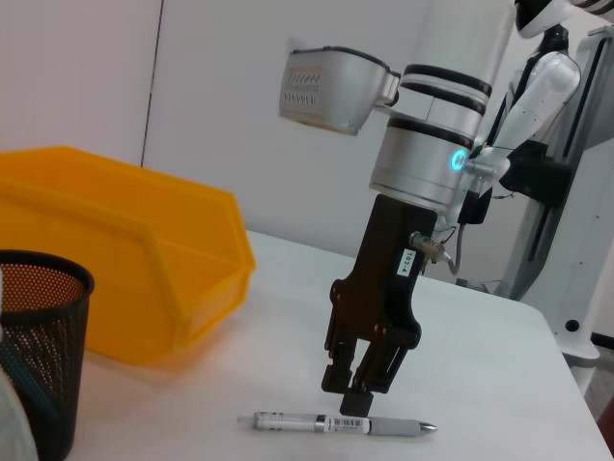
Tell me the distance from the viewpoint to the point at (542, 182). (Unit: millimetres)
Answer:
around 1905 mm
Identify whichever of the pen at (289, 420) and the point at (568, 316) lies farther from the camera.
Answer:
the point at (568, 316)
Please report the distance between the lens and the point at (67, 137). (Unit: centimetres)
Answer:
around 69 cm
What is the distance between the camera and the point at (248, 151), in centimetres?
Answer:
around 86 cm
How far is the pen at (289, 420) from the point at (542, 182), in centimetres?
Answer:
around 170 cm
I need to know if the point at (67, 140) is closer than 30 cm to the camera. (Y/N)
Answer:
N
